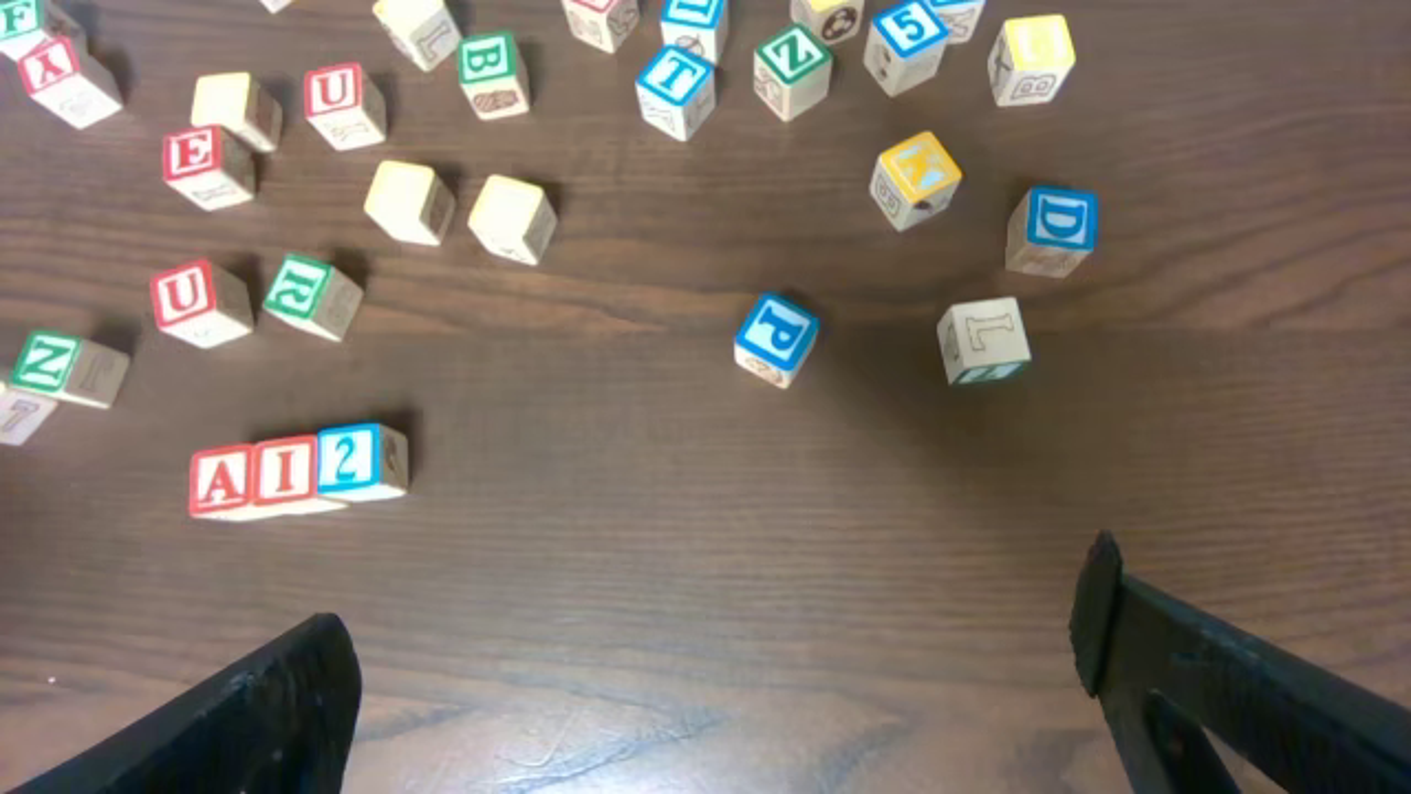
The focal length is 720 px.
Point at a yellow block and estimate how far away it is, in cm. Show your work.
Position in the image: (918, 164)
Edge pixels: (907, 139), (935, 192)
Span in pixels = sqrt((935 - 907)**2 + (192 - 139)**2) = 60 px
True span ~ 3.0 cm
Distance = focal length * true span / span in pixels = 720 * 3.0 / 60 = 36.0 cm
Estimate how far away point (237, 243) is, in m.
0.392
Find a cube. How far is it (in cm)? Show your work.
Position in the image: (982, 327)
Edge pixels: (943, 349), (1023, 334)
Span in pixels = sqrt((1023 - 943)**2 + (349 - 334)**2) = 81 px
True span ~ 3.4 cm
Distance = focal length * true span / span in pixels = 720 * 3.4 / 81 = 30.2 cm
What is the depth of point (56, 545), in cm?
35.4
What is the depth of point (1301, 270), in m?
0.346
